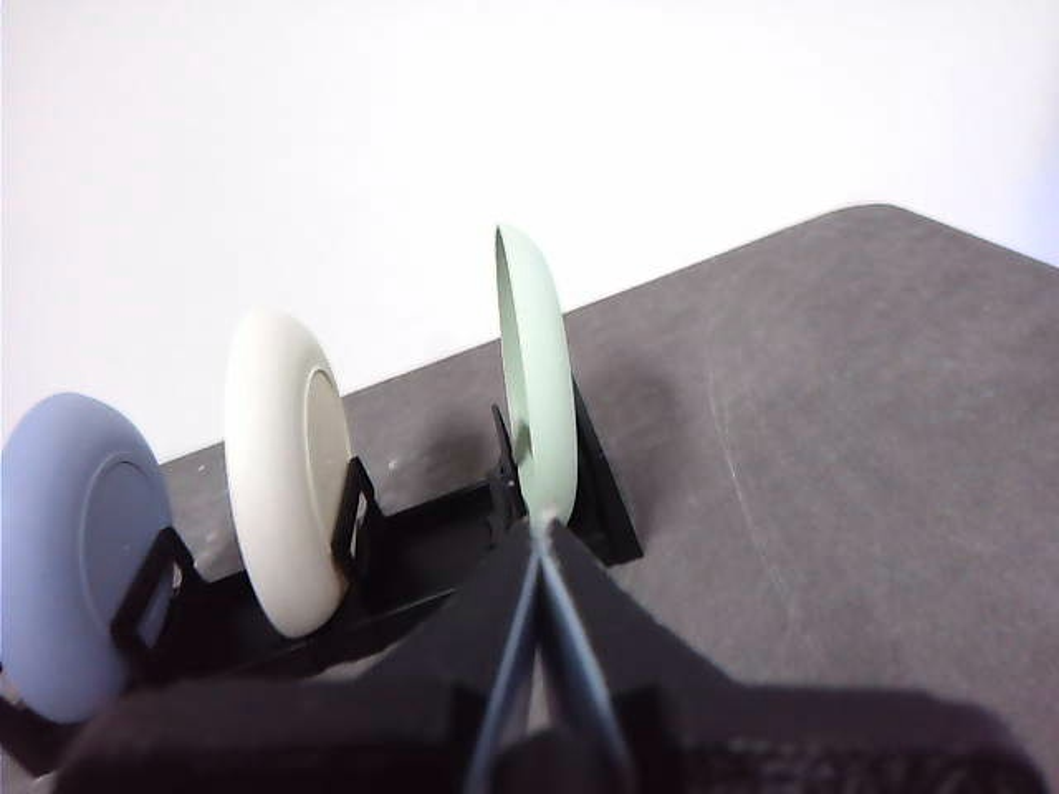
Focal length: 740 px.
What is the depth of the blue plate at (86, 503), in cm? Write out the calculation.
True size ~ 18.6 cm
Opposite edges: (86, 397), (86, 718)
Apparent size = 718 - 397 = 321 px
Distance = focal length * true size / apparent size = 740 * 18.6 / 321 = 42.9 cm
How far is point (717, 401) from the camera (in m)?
0.570
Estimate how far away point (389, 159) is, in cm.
72.7
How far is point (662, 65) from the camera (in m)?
0.723
